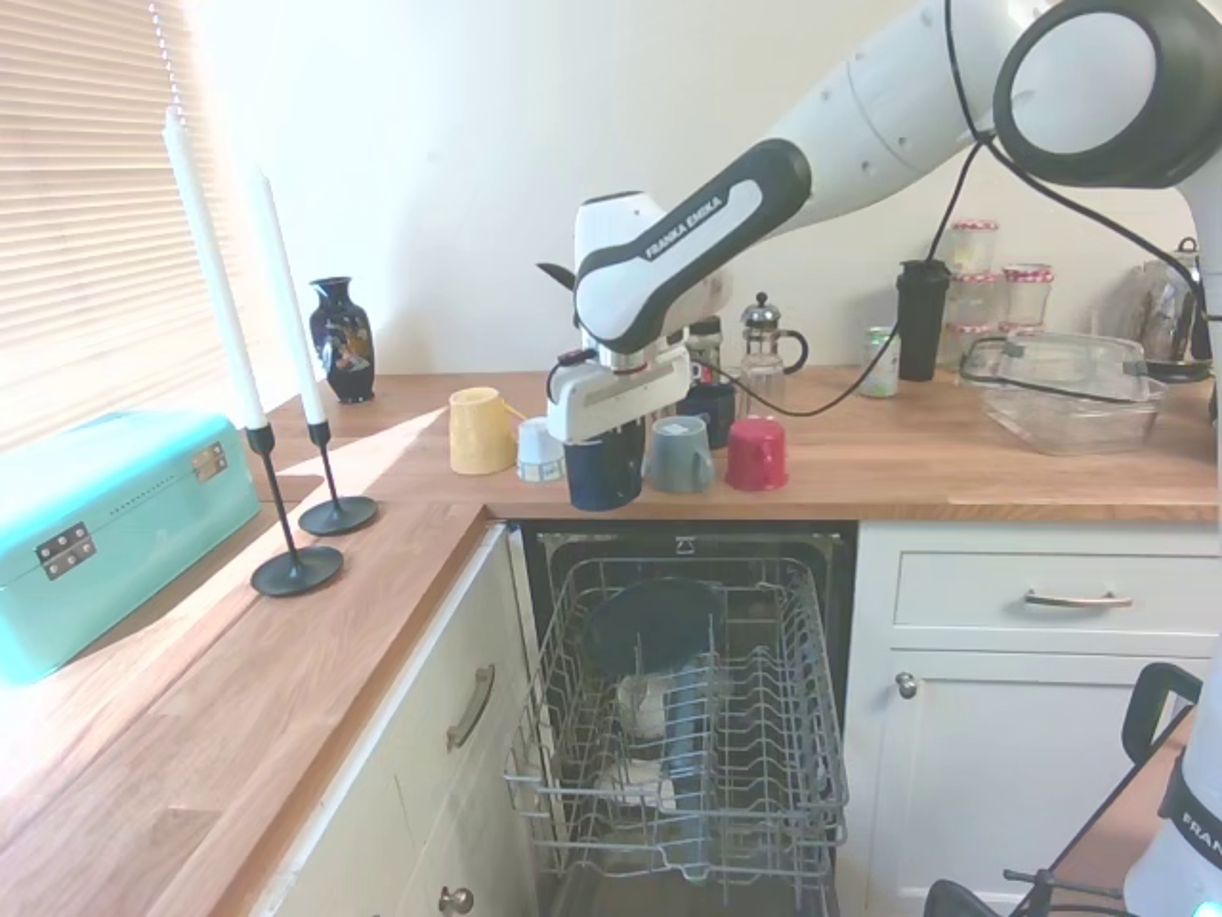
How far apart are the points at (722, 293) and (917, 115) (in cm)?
26.3
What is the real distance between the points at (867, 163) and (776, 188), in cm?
6.8
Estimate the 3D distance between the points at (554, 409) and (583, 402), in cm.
3.3
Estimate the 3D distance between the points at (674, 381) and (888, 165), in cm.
40.2
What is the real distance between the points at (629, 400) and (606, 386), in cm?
4.0
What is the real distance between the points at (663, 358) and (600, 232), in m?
0.172
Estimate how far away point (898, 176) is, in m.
0.576
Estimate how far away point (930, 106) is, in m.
0.522
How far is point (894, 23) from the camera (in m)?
0.534
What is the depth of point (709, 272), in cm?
64.2
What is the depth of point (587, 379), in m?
0.831
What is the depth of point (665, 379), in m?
0.913
